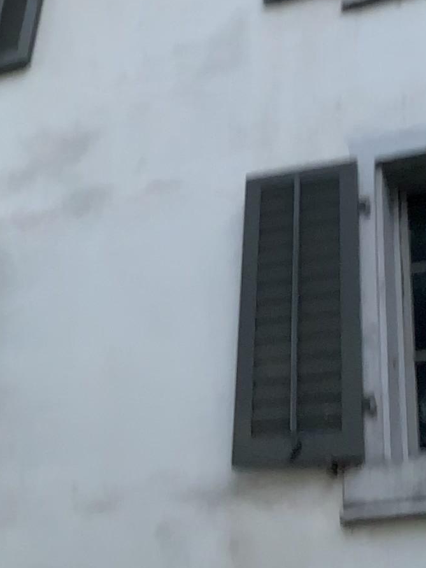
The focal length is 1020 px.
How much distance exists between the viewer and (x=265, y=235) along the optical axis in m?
4.66

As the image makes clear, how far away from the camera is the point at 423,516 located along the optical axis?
12.6ft

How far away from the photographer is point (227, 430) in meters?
4.41

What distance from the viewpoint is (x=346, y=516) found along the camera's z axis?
13.0 feet

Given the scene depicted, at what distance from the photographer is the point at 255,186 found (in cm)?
481

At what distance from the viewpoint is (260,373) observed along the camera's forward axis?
4.37m

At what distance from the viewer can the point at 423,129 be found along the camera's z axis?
462cm

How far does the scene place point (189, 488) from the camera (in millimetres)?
4404
